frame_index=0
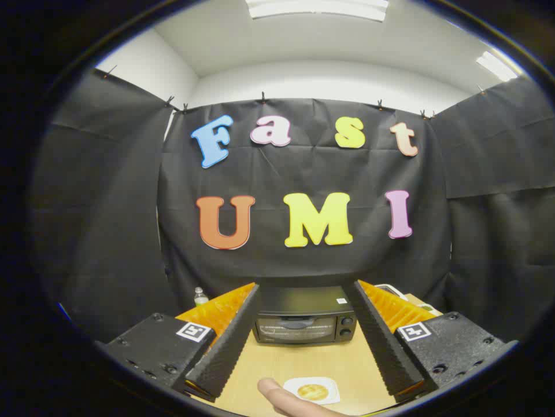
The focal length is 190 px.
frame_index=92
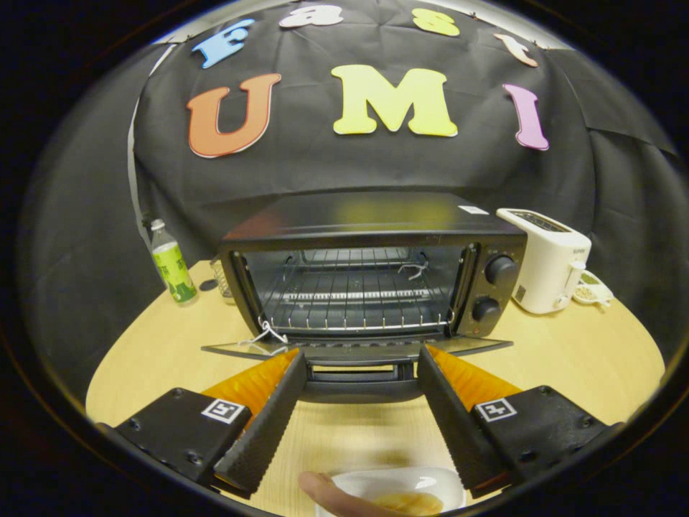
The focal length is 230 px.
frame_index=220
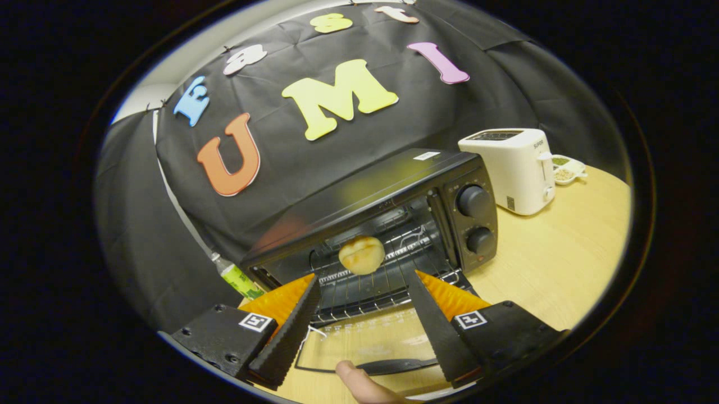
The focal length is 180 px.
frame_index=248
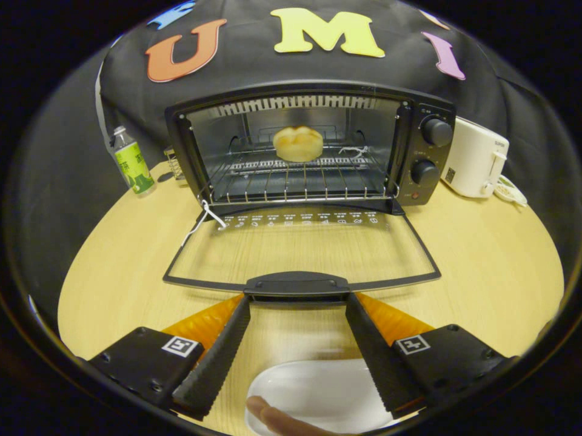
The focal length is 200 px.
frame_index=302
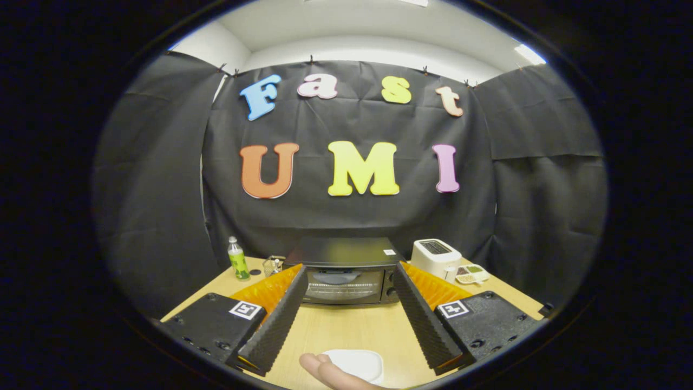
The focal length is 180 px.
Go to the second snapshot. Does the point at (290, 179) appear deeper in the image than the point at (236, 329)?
yes
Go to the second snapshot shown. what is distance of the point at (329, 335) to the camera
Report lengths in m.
0.291
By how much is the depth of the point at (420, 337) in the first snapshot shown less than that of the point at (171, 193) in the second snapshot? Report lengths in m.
0.529
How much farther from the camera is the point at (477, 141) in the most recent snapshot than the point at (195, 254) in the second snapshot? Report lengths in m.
0.234
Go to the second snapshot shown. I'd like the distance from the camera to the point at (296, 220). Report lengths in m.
0.252
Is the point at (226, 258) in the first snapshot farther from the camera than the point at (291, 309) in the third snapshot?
yes
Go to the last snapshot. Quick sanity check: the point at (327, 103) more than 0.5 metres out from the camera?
yes
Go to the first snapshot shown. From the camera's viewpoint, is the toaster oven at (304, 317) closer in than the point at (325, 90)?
yes
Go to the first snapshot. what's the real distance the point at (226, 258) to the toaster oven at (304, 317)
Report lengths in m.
0.580
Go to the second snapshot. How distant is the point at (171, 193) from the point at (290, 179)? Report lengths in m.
0.415
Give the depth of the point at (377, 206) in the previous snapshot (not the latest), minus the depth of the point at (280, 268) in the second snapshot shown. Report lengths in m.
-0.122
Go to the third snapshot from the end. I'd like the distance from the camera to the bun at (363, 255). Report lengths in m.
0.238
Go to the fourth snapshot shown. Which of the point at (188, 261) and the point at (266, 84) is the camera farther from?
point at (188, 261)
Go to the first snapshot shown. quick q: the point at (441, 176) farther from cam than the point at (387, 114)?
no
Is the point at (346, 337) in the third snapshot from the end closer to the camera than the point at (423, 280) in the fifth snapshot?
no
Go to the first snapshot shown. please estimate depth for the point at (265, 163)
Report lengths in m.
1.055
